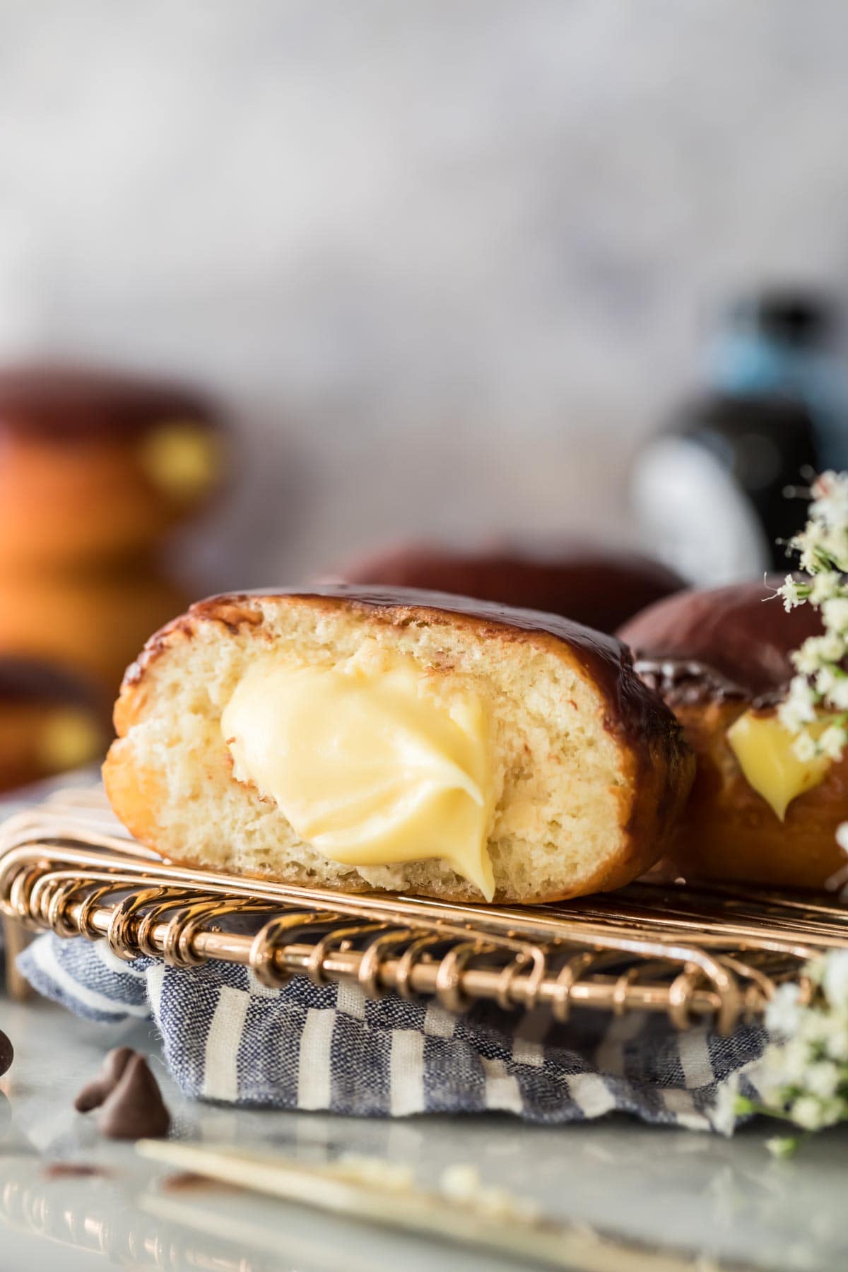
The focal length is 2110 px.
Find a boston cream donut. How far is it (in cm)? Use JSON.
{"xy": [398, 748], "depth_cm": 30.0}
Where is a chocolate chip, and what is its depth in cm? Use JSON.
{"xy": [135, 1106], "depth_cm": 27.7}
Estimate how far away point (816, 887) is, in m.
0.33
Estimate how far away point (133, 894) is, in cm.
29.5
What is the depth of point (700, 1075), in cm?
30.1
